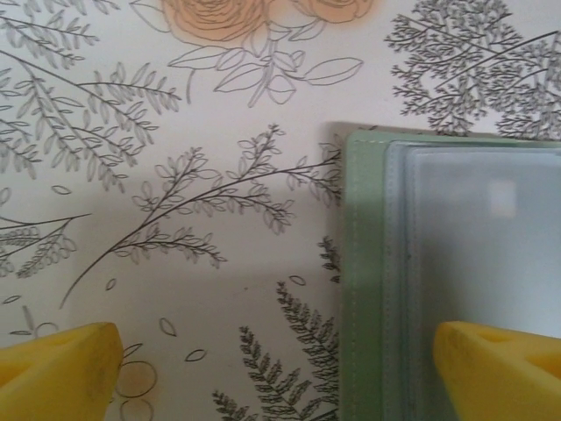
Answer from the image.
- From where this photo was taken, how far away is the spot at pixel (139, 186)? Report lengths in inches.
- 4.3 inches
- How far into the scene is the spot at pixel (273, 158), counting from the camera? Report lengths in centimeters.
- 11.1 centimeters
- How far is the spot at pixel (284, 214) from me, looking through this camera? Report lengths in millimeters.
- 110 millimeters
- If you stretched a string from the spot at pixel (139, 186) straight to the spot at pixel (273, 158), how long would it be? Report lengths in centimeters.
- 4.4 centimeters
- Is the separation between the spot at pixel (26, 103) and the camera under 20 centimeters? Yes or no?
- Yes
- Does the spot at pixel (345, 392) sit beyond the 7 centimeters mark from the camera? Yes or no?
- Yes
